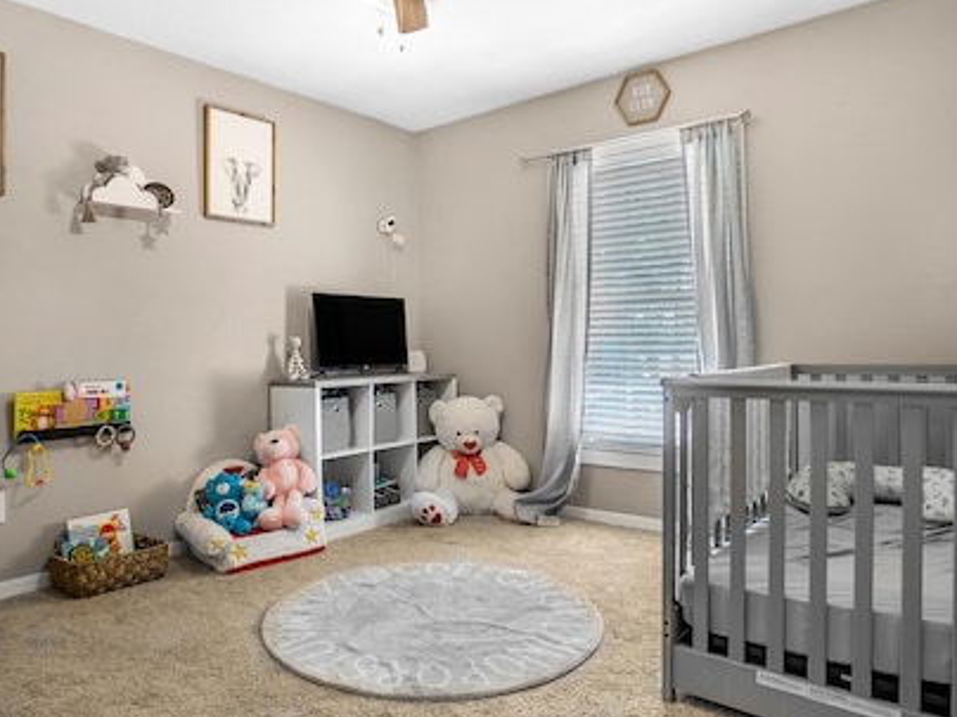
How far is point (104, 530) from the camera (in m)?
2.947
